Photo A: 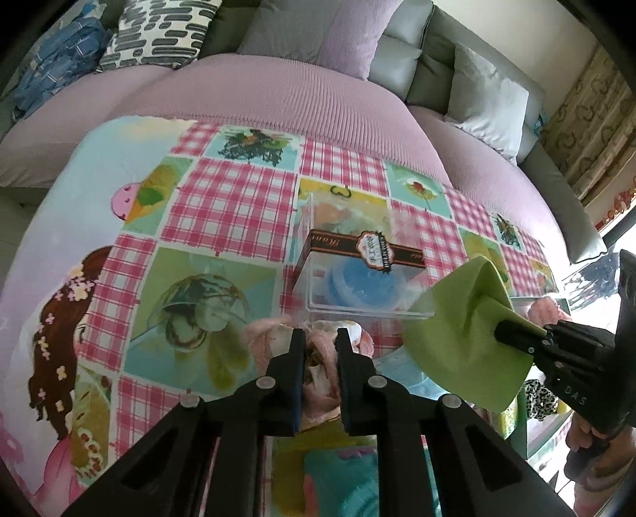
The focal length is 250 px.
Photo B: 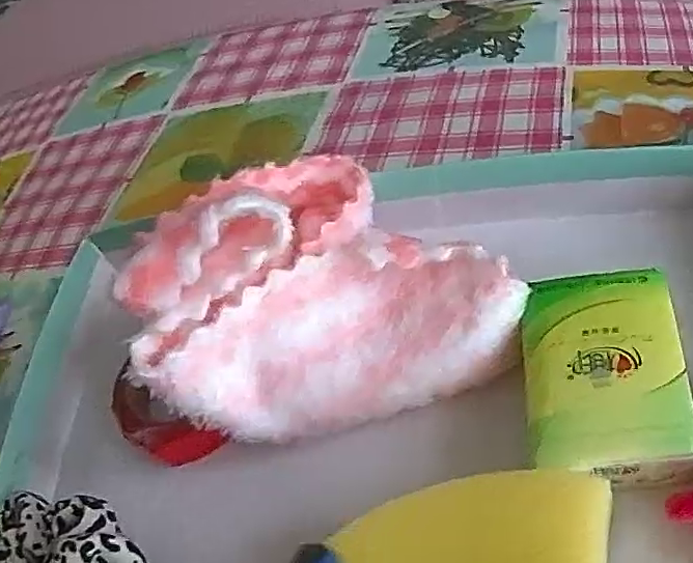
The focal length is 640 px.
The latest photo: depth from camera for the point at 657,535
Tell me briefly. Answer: Approximately 0.150 meters.
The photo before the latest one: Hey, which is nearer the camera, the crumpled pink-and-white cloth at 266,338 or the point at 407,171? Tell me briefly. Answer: Looks like the crumpled pink-and-white cloth at 266,338.
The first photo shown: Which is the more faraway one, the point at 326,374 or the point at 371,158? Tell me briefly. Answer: It would be the point at 371,158.
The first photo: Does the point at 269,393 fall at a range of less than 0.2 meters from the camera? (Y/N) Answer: Y.
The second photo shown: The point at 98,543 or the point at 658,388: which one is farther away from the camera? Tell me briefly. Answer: The point at 98,543.
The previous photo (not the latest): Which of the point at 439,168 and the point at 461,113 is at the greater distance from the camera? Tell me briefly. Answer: The point at 461,113 is more distant.
